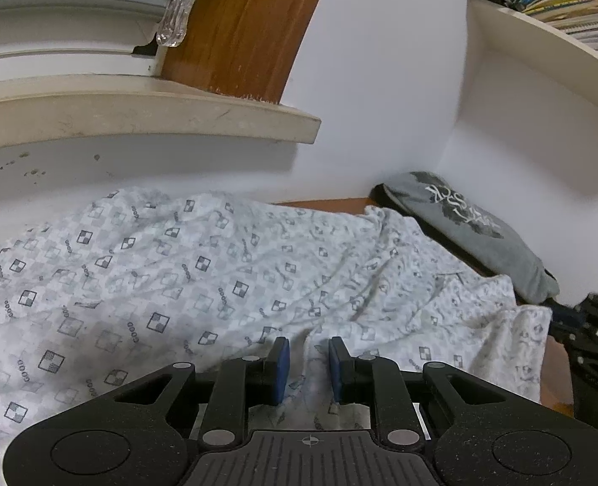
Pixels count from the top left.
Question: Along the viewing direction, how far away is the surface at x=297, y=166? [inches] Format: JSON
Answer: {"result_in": 14.4}

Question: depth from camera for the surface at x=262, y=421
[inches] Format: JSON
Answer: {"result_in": 4.6}

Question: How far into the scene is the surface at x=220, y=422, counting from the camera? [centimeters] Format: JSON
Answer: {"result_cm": 6.4}

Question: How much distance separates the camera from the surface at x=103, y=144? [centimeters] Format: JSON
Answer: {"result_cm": 18.9}

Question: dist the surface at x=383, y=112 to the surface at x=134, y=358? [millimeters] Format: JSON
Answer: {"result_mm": 438}

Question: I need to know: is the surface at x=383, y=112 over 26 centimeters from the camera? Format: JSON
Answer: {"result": true}

